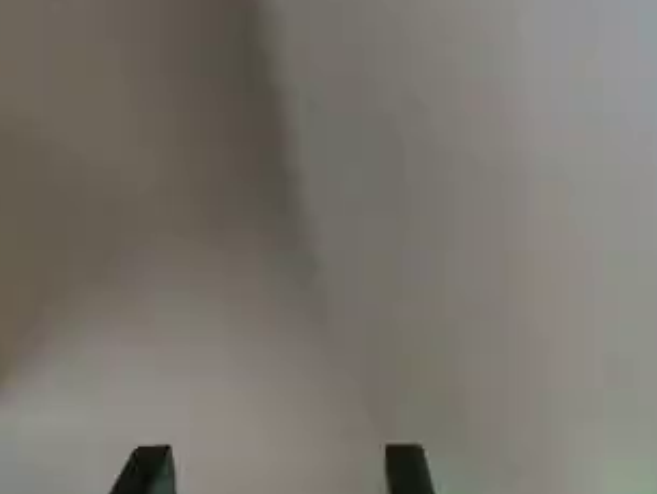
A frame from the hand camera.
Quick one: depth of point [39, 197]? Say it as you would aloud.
Five hundred one millimetres.

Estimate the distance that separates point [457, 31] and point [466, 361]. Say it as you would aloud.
Two hundred thirty-four millimetres.

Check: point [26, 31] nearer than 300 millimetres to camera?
No.

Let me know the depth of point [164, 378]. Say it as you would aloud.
Five hundred eighty-three millimetres.

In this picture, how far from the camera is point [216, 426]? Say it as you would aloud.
Six hundred ten millimetres.

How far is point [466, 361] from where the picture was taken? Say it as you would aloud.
Five hundred seventy-one millimetres.

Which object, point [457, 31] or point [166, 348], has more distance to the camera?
Point [166, 348].

